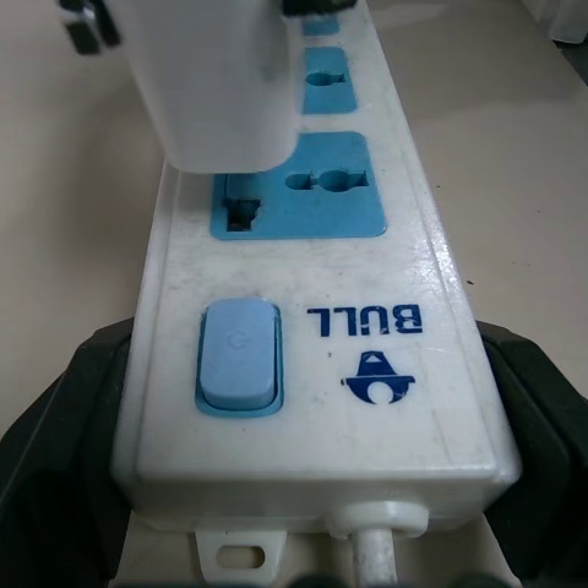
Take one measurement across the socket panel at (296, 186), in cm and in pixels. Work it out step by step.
True size ≈ 3.2 cm
Opposite edges: (213, 190), (374, 183)
Size in the image = √((374 - 213)² + (190 - 183)²) = 161 px
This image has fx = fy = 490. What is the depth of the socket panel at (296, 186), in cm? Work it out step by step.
Depth = focal length × true size / size in the image = 490 × 3.2 / 161 = 9.7 cm
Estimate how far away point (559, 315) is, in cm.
11.5
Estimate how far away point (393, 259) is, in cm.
8.4
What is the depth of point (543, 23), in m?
0.20
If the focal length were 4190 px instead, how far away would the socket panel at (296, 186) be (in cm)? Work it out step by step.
Depth = focal length × true size / size in the image = 4190 × 3.2 / 161 = 83.3 cm
